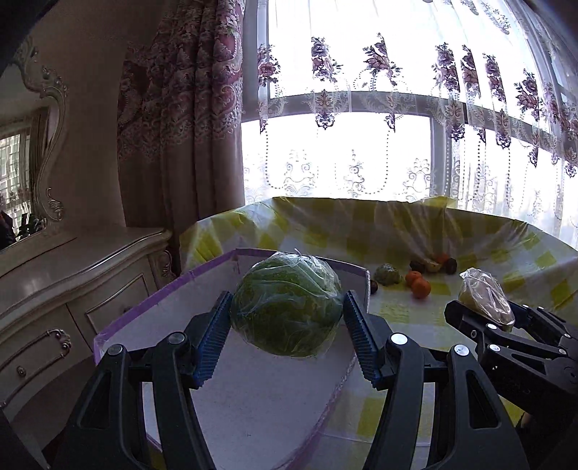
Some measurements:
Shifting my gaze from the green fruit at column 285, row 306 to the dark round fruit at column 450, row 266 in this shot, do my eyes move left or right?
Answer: right
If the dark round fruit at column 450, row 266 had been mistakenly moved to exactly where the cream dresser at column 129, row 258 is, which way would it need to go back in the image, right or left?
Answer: right
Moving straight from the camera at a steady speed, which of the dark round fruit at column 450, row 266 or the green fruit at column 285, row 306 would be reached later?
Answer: the dark round fruit
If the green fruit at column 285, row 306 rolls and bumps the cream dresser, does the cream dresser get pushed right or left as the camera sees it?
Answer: left
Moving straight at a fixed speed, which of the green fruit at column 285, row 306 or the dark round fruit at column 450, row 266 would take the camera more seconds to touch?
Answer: the dark round fruit
